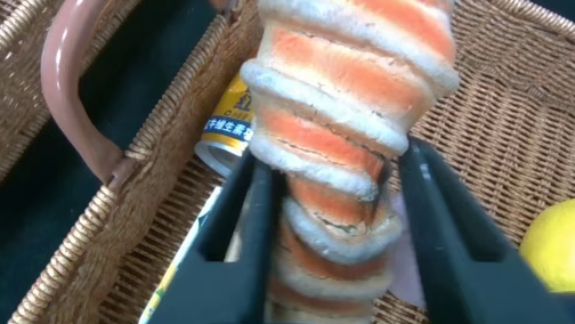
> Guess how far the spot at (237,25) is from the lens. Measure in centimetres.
The depth is 21.5 cm.
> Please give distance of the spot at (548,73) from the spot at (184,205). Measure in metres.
Around 0.268 m, point to point.
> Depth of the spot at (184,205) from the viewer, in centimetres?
I'd estimate 23.3 cm.
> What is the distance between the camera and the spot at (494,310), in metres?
The camera is 0.067 m from the spot at (494,310).
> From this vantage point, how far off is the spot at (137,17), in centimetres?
About 27.5 cm.
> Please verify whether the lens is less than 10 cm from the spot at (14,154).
No.
